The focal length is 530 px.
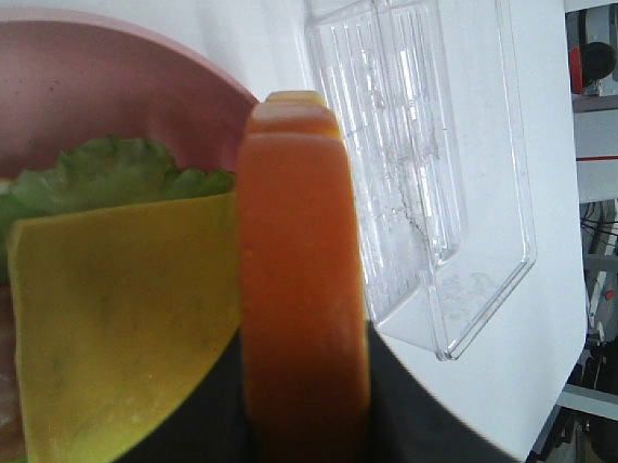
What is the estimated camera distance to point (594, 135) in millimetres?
1618

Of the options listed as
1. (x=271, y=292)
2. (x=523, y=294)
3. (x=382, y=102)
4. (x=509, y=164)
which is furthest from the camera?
(x=523, y=294)

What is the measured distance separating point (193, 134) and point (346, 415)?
0.145 meters

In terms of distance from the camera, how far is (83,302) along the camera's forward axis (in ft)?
0.477

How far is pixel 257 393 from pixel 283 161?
34mm

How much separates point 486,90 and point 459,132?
0.128ft

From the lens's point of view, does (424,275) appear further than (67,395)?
Yes

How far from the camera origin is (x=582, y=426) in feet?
8.432

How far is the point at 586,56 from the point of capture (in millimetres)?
2762

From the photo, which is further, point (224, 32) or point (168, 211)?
point (224, 32)

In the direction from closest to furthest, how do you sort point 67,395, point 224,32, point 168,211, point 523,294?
point 67,395 → point 168,211 → point 224,32 → point 523,294

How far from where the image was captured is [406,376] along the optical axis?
0.092 metres

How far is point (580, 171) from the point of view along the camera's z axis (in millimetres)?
1679

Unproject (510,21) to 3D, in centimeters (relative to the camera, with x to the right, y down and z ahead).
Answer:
(12.0, -12.6, 32.1)

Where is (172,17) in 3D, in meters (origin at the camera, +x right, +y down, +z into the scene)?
(-0.052, -0.082, 0.204)

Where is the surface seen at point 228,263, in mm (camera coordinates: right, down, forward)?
(-28, 11, 183)

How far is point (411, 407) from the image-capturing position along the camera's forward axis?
8.3 cm

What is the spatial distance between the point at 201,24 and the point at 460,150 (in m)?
0.230

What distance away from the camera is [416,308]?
0.287m

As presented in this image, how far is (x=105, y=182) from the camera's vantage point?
0.156 meters

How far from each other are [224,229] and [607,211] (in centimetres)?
376.8

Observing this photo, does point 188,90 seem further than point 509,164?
No

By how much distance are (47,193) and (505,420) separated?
17.74 inches
